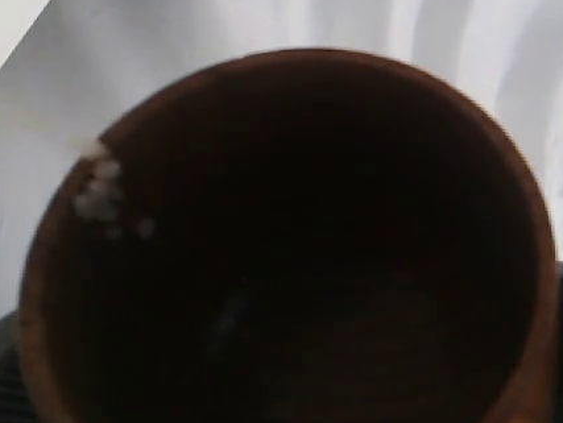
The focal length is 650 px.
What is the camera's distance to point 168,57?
768 millimetres

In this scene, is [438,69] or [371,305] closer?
[371,305]

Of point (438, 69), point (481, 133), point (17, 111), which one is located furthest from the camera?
point (438, 69)

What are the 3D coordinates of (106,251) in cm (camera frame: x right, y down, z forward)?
(-2.8, 0.6, 10.7)

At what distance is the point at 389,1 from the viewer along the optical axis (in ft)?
2.78

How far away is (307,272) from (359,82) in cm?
4.8

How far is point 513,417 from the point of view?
0.08 metres

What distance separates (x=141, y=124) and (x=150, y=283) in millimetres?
30

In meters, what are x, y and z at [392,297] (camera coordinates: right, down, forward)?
(0.023, 0.018, 0.134)

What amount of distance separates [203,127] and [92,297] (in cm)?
3.3

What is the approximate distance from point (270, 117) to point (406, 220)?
3.5 cm

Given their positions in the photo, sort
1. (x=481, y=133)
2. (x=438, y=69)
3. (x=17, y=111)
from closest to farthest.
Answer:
(x=481, y=133) < (x=17, y=111) < (x=438, y=69)

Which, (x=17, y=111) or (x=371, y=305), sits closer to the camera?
(x=371, y=305)

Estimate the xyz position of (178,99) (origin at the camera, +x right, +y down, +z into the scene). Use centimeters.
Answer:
(-1.7, -1.8, 10.6)

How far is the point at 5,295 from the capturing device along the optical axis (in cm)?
71.0

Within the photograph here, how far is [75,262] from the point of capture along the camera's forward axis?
10.1 centimetres

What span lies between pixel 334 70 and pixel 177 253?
0.04 meters

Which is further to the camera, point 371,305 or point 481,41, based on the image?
point 481,41

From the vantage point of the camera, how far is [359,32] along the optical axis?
0.83 m

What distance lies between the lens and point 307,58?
10.6 centimetres

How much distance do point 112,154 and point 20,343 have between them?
0.102 ft

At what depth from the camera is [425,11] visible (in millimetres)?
861

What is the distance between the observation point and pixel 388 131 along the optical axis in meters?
0.11
